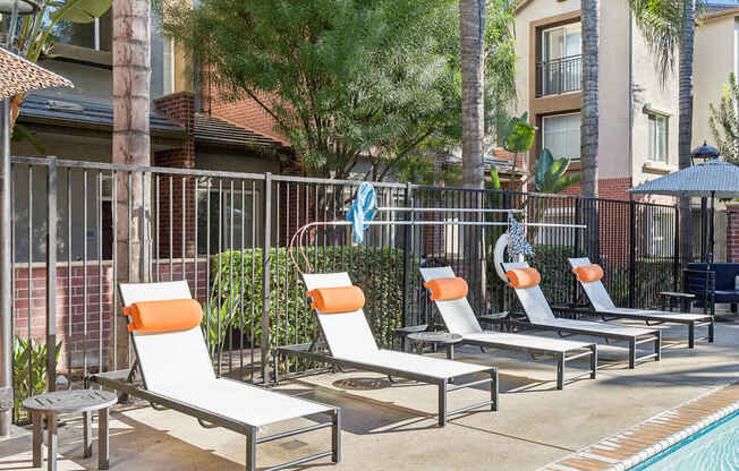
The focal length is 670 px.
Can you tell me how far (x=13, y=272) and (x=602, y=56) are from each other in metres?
22.0

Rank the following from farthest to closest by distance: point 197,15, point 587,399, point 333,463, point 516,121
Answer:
point 516,121 > point 197,15 > point 587,399 > point 333,463

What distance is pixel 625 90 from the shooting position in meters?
22.7

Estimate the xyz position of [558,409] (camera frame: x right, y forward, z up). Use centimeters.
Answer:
(171, 612, -158)

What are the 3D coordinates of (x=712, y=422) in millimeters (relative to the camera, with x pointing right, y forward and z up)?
(2918, 5734, -1596)

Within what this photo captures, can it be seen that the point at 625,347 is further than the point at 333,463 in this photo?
Yes

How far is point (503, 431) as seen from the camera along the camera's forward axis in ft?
17.8

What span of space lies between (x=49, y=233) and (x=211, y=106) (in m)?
11.5

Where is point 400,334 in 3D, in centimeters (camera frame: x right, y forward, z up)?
(34, 737, -108)

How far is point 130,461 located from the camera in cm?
469

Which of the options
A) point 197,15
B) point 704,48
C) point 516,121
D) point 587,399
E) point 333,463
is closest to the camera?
point 333,463

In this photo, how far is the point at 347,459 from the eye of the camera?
4770 millimetres

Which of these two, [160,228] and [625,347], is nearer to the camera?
[625,347]

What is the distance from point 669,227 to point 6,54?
15320 mm

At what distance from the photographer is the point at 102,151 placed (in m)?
13.6

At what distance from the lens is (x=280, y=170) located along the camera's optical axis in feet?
50.5

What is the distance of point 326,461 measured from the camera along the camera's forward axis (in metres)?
4.74

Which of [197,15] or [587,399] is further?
[197,15]

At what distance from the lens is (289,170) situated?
15.0 m

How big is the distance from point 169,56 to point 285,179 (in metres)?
9.78

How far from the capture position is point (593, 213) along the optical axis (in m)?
12.5

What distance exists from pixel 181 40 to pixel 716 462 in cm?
1038

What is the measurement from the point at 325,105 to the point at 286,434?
296 inches
